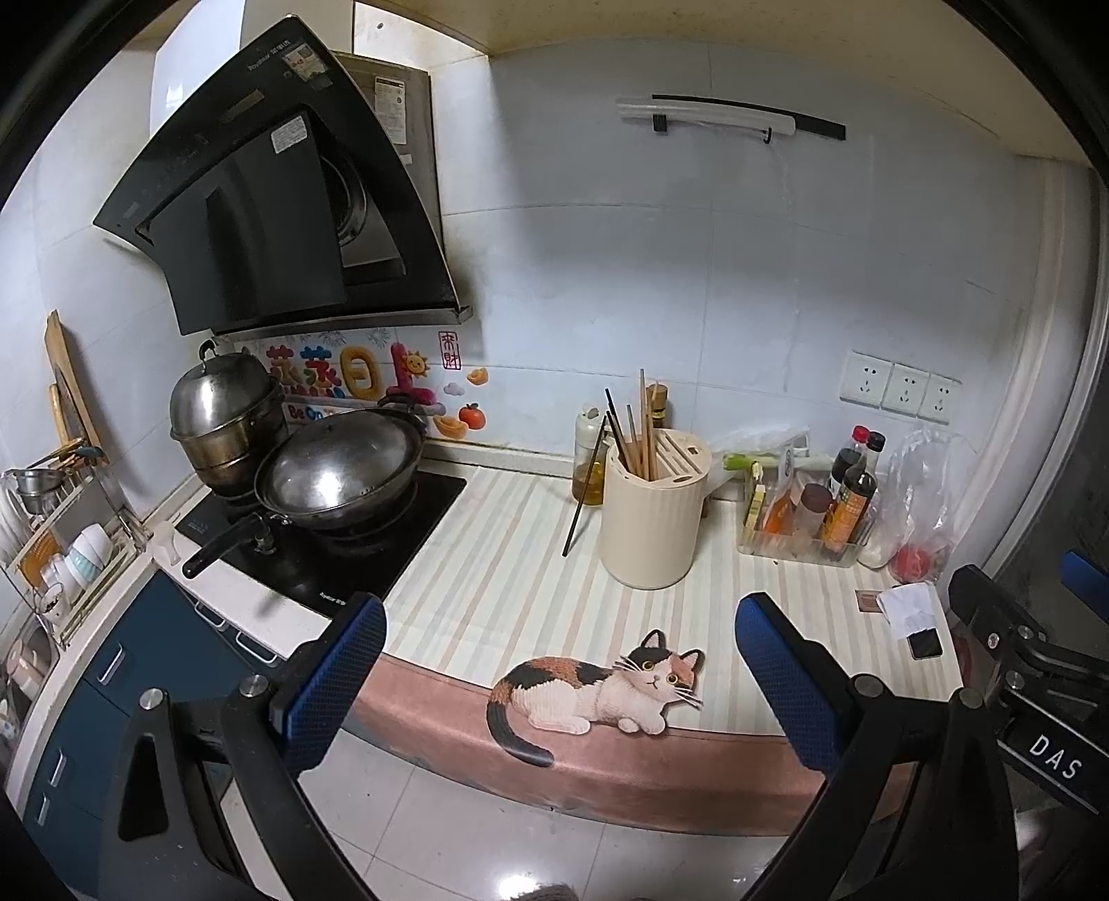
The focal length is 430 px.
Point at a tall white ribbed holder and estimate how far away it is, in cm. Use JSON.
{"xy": [649, 520], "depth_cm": 55.2}
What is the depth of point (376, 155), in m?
0.394
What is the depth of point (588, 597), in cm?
62.5
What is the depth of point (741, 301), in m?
0.582
